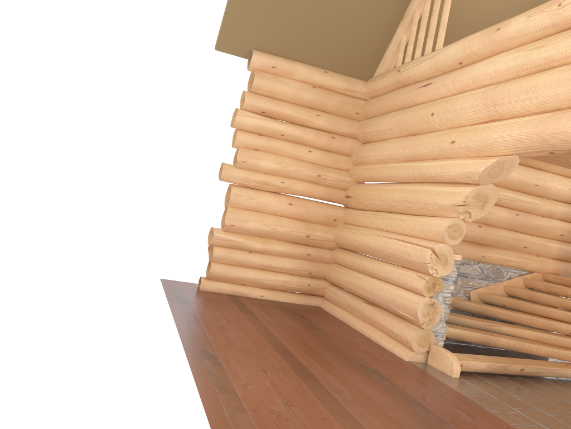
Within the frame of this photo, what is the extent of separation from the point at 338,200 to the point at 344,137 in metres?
1.20

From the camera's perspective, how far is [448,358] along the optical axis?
629cm

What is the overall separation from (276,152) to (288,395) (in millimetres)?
5333

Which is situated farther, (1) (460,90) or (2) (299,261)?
(2) (299,261)

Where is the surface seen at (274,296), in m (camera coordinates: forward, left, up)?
(9.18, 0.21, -1.52)

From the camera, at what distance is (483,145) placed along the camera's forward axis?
5.94 meters

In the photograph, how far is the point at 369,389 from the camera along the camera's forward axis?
5121 millimetres

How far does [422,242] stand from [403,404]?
259 centimetres

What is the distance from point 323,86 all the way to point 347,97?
520 millimetres

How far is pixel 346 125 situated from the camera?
9328mm

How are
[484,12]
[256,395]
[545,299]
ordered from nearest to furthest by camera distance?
1. [256,395]
2. [545,299]
3. [484,12]

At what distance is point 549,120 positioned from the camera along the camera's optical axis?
5.04 metres

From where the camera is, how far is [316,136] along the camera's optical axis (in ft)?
29.9

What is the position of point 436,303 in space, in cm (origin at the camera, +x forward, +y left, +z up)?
(657, -201, -118)

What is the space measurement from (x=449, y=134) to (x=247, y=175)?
3673 mm

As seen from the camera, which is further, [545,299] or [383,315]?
[545,299]

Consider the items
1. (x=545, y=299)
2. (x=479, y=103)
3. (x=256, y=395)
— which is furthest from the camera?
(x=545, y=299)

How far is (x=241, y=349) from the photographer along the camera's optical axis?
5638mm

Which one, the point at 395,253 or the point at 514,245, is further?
the point at 514,245

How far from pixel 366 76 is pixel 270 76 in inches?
74.6

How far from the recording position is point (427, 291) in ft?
21.6

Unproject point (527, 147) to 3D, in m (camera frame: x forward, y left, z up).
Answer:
(5.34, -2.62, 0.72)

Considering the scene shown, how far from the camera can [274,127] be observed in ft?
29.1
